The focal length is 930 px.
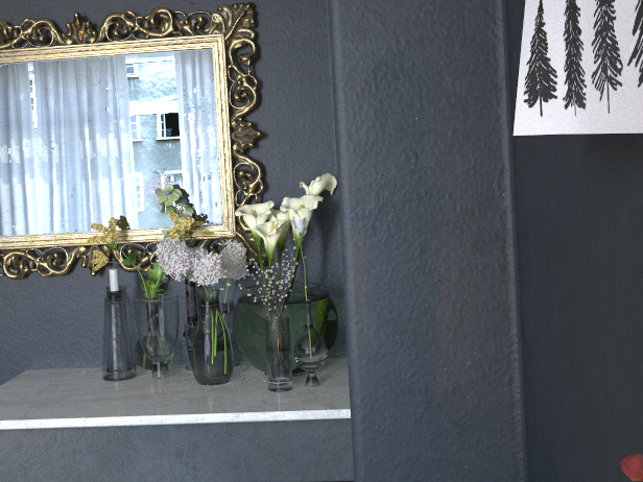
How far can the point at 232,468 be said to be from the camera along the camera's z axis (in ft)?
7.12

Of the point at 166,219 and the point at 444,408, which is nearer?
the point at 444,408

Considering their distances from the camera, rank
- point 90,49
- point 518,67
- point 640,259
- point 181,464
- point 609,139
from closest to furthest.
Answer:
1. point 640,259
2. point 609,139
3. point 518,67
4. point 181,464
5. point 90,49

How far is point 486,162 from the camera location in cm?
161

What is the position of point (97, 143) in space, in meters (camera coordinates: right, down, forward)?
(-0.67, -0.29, 2.72)

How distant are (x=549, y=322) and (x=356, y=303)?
37 centimetres

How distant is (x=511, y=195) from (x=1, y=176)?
1710 mm

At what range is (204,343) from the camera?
7.99ft

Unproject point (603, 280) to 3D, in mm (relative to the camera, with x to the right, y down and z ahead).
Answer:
(317, 44, 1067)

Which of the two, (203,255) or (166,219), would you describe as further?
(166,219)

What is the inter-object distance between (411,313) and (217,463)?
0.78m

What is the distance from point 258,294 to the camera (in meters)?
2.48

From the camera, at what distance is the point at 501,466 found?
5.41ft

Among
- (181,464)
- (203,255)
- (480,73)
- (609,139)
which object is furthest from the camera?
(203,255)

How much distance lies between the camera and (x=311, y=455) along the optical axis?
7.10ft

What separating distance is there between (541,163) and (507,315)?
1.16 feet

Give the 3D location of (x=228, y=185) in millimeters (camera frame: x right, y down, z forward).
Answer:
(-274, -164, 2700)

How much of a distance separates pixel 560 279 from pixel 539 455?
14.7 inches

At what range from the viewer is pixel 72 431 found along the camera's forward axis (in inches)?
85.8

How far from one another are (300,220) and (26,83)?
1019 mm

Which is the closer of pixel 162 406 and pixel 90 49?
pixel 162 406

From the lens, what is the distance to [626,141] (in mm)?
949

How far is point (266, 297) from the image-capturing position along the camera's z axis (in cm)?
246
